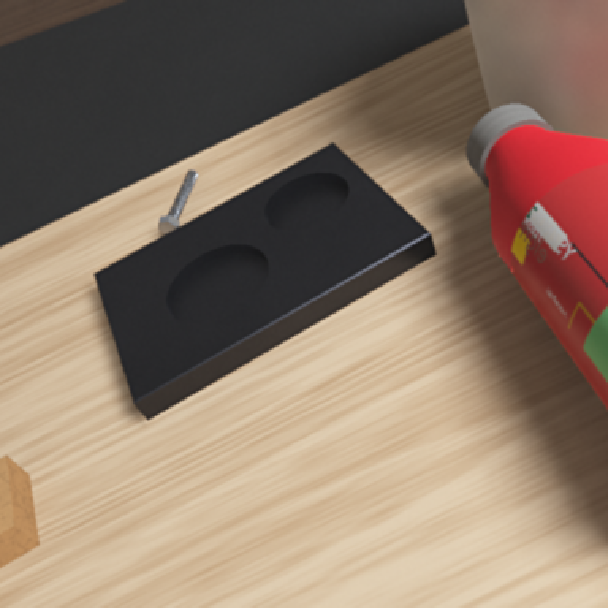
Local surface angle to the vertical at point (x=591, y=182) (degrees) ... 88
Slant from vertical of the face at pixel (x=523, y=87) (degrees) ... 3
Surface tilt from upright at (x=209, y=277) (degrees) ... 90
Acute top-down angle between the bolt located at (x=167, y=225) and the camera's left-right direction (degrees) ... 79
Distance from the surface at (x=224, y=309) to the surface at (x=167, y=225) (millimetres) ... 76
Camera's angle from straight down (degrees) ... 48
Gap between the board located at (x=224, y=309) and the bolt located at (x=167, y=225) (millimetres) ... 11
